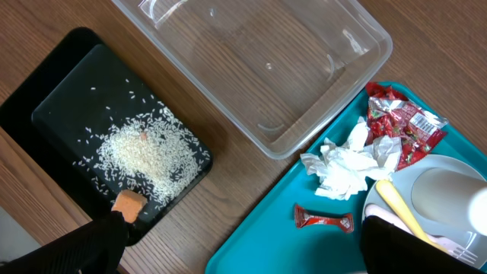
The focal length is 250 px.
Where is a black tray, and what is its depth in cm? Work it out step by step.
Location: (55, 149)
Edges: (42, 168), (136, 76)
Apparent span = √((136 - 42)² + (168 - 76)²) = 132 px
Real span ≈ 18.2 cm
Distance from the camera = focal length × real span / apparent span = 250 × 18.2 / 132 = 34.5 cm
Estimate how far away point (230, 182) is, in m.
0.372
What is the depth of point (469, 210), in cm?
27.3
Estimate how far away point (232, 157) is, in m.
0.371
